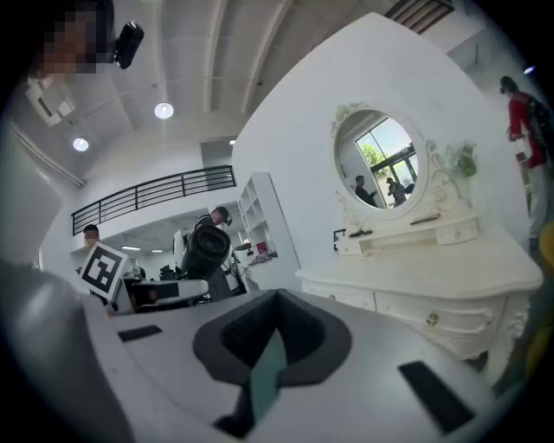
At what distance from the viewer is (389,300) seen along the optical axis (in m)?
0.292

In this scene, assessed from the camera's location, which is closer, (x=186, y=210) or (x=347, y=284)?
(x=347, y=284)

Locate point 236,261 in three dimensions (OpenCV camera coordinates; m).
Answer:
(-0.899, 0.868, 2.727)

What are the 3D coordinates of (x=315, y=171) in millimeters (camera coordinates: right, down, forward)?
(314, -420, 1024)

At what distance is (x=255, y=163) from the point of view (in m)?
2.088

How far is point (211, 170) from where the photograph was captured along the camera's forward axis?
3636 mm

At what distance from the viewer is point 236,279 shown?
2.704 metres

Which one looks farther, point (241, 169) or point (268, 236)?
point (241, 169)

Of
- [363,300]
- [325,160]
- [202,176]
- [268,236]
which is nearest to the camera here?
[363,300]

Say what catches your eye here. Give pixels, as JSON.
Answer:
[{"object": "white dressing table", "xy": [433, 278]}]

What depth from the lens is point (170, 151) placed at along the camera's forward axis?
3392 mm

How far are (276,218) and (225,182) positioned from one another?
2747mm

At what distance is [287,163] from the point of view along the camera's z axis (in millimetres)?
1318

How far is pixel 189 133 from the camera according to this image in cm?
364.6

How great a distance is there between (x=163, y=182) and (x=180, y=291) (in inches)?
181.30

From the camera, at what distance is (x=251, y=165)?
7.546 ft

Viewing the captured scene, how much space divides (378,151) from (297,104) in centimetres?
85.9

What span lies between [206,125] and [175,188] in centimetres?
272.4
